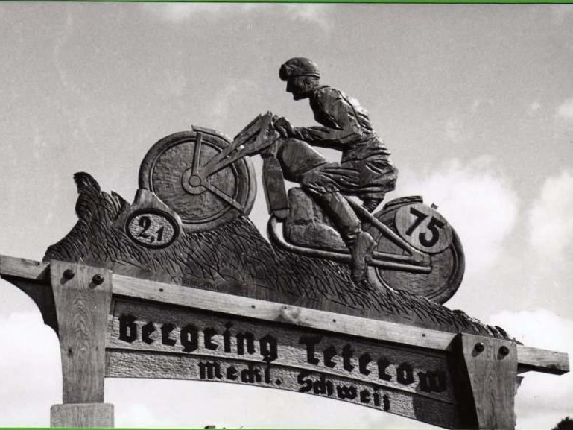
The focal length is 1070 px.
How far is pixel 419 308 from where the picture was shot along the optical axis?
7.53 m

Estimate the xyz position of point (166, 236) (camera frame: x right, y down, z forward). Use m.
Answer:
(-0.82, 0.15, 7.34)

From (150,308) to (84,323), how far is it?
0.46 metres

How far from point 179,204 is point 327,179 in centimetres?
107

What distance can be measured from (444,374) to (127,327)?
7.31 ft

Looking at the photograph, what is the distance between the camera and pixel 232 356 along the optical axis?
719 centimetres

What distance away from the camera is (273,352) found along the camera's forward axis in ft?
23.8

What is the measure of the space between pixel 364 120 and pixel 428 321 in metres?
1.53

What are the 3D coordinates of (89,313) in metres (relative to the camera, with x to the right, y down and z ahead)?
(-1.28, 0.64, 6.94)

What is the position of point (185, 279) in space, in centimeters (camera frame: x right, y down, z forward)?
(-68, 43, 723)

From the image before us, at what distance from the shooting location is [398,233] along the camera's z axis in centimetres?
771

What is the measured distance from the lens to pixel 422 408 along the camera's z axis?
24.3 ft

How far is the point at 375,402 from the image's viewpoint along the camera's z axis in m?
7.35

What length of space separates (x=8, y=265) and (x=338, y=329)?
88.0 inches

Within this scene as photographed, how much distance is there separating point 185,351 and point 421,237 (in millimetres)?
1895

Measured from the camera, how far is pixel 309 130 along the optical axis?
25.4 ft

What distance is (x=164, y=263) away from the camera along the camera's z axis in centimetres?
725

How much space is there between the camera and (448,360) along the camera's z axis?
7.51 metres
